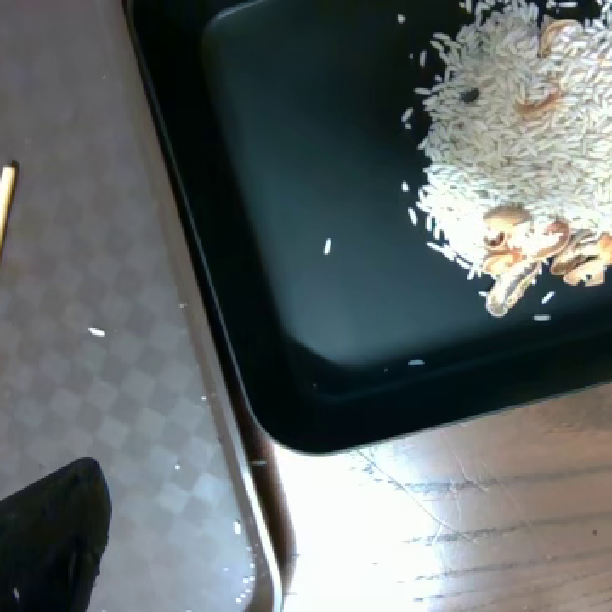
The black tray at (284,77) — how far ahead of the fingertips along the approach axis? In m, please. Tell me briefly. 0.171 m more.
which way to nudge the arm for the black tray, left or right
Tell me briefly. From what I can see, left.
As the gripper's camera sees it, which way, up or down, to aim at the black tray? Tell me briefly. The answer is up.
